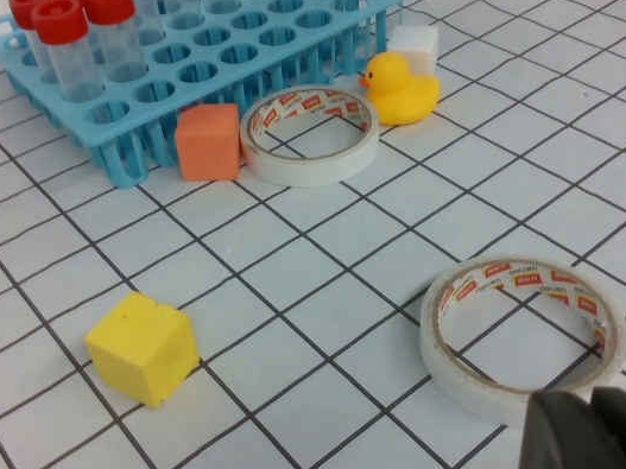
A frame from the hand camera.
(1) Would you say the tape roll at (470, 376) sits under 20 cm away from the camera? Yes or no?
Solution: no
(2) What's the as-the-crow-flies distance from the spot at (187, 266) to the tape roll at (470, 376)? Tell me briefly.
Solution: Around 17.2 cm.
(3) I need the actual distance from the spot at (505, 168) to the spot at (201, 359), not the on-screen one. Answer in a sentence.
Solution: My estimate is 22.6 cm.
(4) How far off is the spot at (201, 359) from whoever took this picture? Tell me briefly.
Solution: About 35.4 cm.
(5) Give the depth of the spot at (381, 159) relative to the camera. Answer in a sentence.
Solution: It's roughly 46.9 cm from the lens.
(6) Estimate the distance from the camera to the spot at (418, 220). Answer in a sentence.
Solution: The depth is 42.3 cm.
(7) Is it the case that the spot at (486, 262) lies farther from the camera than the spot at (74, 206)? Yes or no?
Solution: no
